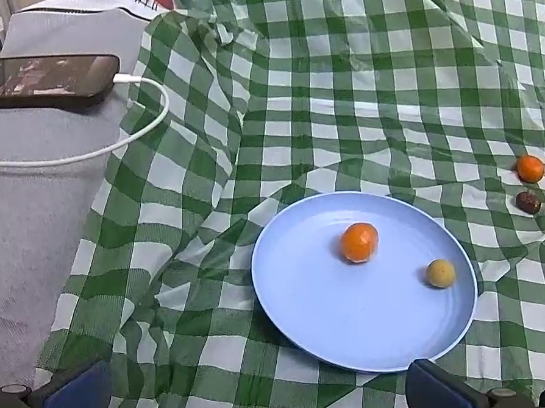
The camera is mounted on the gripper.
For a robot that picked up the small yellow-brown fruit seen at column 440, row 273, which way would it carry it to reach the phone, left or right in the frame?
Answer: Left.
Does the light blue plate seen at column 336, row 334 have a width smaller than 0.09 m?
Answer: No.
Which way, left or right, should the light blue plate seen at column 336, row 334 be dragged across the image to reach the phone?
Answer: Left.
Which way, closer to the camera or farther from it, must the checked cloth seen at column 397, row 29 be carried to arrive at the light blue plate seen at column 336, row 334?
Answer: Closer.
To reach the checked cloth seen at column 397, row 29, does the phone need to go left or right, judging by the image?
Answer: Right.
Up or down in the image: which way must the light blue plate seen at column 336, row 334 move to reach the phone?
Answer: Up.
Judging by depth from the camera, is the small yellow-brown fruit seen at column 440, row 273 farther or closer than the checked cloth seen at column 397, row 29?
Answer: Closer.
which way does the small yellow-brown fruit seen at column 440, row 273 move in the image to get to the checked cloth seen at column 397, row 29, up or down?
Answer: Up.
